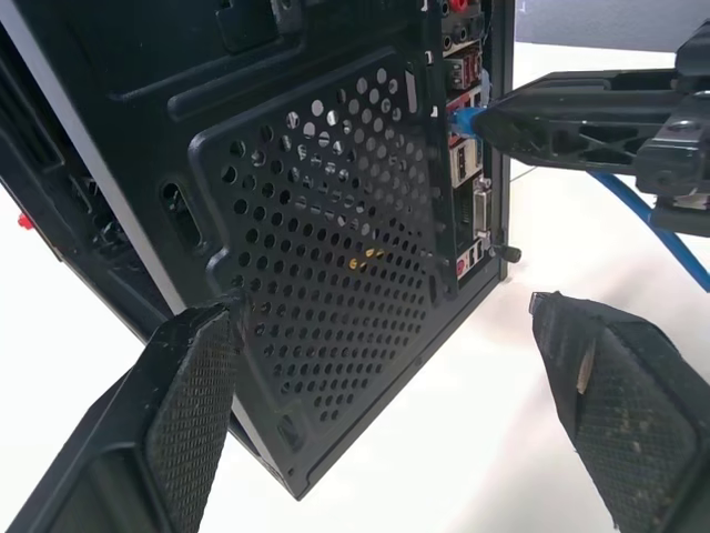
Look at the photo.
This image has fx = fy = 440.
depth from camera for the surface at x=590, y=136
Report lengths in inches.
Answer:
Somewhere near 5.4 inches.
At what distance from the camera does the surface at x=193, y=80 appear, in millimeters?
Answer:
112 millimeters, roughly.
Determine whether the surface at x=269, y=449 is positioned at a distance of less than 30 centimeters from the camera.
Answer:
yes
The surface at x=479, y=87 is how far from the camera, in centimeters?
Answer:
Somewhere near 20.0 centimeters.
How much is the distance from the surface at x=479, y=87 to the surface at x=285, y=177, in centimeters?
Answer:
The distance is about 11.3 centimeters.
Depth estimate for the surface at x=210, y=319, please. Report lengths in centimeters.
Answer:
About 8.1 centimeters from the camera.
